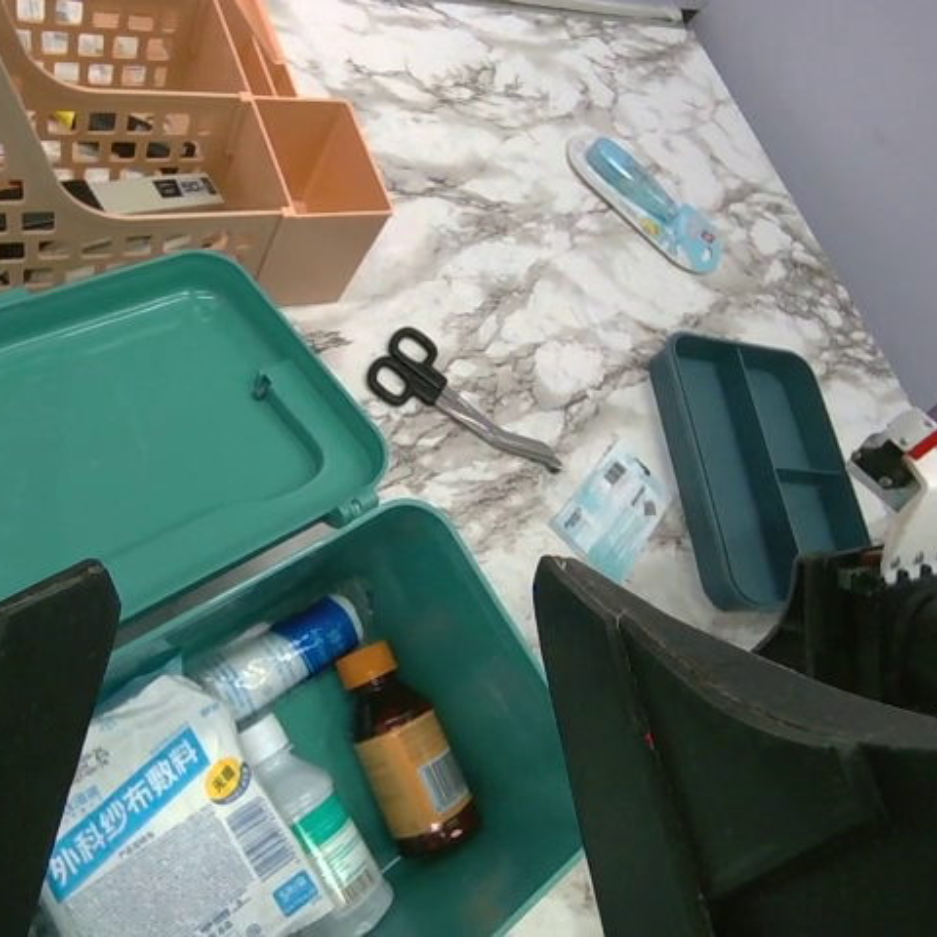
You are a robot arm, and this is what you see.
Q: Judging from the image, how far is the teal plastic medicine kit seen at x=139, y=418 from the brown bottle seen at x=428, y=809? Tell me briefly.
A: Best guess: 22.2cm.
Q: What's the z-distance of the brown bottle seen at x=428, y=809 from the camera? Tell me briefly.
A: I'd say 35.4cm.
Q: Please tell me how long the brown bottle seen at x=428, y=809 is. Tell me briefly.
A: About 9.9cm, I think.
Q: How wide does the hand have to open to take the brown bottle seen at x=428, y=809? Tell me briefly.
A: Roughly 4.0cm.
